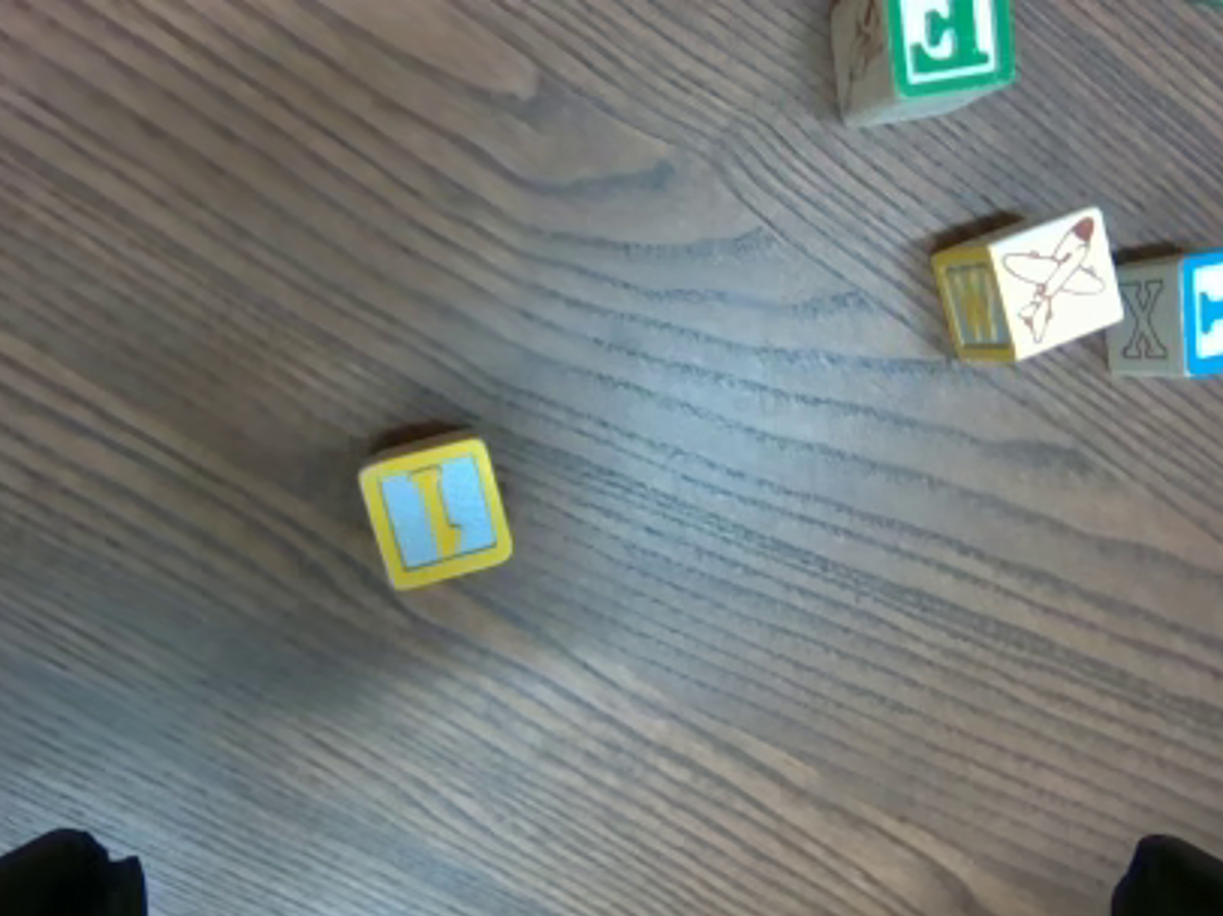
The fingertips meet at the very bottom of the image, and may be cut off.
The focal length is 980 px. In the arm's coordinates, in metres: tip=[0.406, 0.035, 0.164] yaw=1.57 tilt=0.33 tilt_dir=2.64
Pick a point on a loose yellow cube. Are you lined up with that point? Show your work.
Loose yellow cube: at (435, 510)
Going straight down, the gripper lands at: (485, 566)
Offset right in the image: about -0.013 m
Offset up in the image: about 0.019 m
Image right, in the arm's axes = (cos(yaw), sin(yaw)) = (cos(1.57), sin(1.57)) = (0.001, 1.000)
Image up, in the arm's axes = (-sin(yaw), cos(yaw)) = (-1.000, 0.001)
Move = offset right * image right + offset up * image up = -0.013 * (0.001, 1.000) + 0.019 * (-1.000, 0.001) = (-0.019, -0.013) m
New position = tip + move = (0.406, 0.035) + (-0.019, -0.013) = (0.387, 0.022) m
Distance to move = sqrt((-0.019)^2 + (-0.013)^2) = 0.023 m
Lined up (within 0.02 m)? 0.023 >= 0.02, so no
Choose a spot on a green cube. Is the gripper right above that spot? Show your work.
Green cube: at (920, 46)
Going straight down, the gripper lands at: (485, 566)
Offset right in the image: about 0.097 m
Offset up in the image: about 0.125 m
Image right, in the arm's axes = (cos(yaw), sin(yaw)) = (cos(1.57), sin(1.57)) = (0.001, 1.000)
Image up, in the arm's axes = (-sin(yaw), cos(yaw)) = (-1.000, 0.001)
Move = offset right * image right + offset up * image up = 0.097 * (0.001, 1.000) + 0.125 * (-1.000, 0.001) = (-0.125, 0.097) m
New position = tip + move = (0.406, 0.035) + (-0.125, 0.097) = (0.281, 0.132) m
Distance to move = sqrt((-0.125)^2 + 0.097^2) = 0.158 m
Lined up (within 0.02 m)? 0.158 >= 0.02, so no
